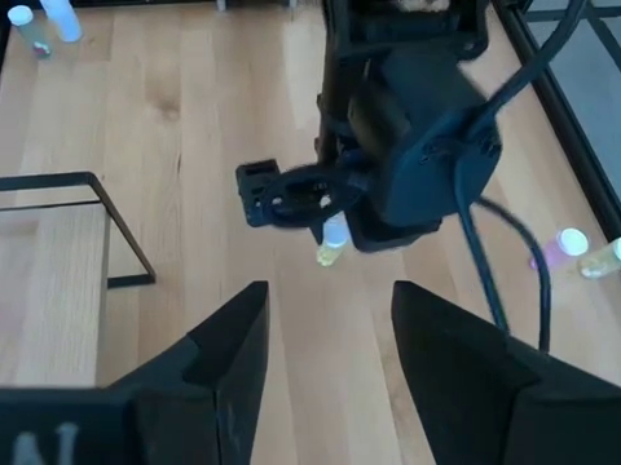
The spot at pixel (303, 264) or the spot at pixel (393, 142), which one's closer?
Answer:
spot at pixel (393, 142)
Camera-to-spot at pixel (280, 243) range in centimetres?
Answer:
45.9
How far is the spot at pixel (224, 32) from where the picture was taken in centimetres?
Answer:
58.6
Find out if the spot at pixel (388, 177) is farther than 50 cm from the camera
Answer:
Nope.
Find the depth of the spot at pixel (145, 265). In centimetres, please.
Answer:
39.1
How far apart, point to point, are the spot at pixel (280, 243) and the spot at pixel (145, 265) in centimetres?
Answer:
14.4
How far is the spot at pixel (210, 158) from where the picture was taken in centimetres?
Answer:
49.7
